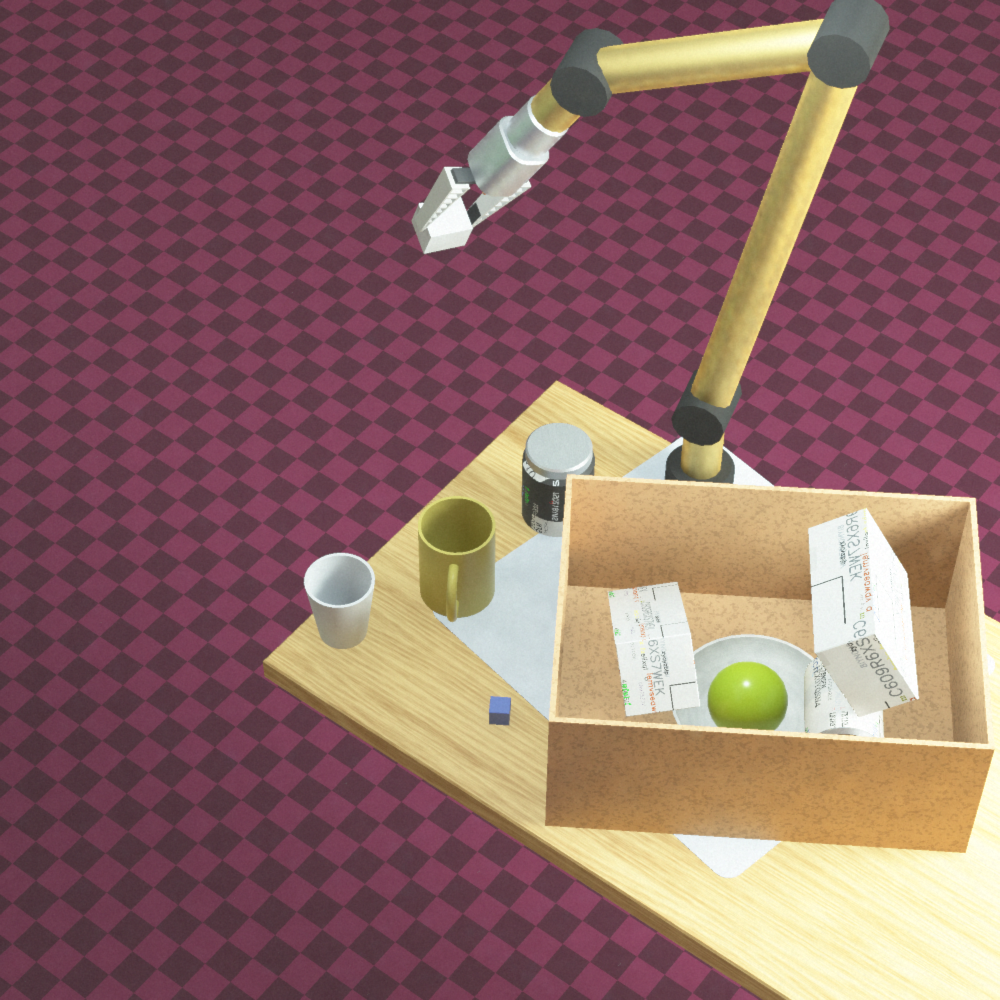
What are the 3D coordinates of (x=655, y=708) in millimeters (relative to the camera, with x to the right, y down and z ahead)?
(145, 194, 2198)

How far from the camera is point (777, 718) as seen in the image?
228.0cm

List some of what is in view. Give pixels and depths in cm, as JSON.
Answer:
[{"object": "mug", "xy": [456, 556], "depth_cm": 235.4}, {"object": "cup", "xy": [340, 598], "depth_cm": 241.8}]

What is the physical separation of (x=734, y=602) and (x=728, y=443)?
1203mm

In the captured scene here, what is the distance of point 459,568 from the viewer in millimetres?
2368

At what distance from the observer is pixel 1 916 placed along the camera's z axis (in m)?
3.07

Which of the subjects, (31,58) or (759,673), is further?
(31,58)

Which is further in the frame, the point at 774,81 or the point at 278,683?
the point at 774,81

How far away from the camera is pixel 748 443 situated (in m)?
3.62

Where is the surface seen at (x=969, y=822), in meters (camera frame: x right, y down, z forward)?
(0.438, 0.301, 2.206)

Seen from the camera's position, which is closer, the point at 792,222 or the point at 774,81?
the point at 792,222

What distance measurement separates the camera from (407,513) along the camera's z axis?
3.53m

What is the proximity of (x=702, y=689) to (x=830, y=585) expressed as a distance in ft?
0.72

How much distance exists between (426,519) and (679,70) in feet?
1.78

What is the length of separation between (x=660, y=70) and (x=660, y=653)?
0.53m

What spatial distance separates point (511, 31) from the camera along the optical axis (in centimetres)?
428.7

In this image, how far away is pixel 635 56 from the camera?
2155 mm

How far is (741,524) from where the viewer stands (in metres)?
2.36
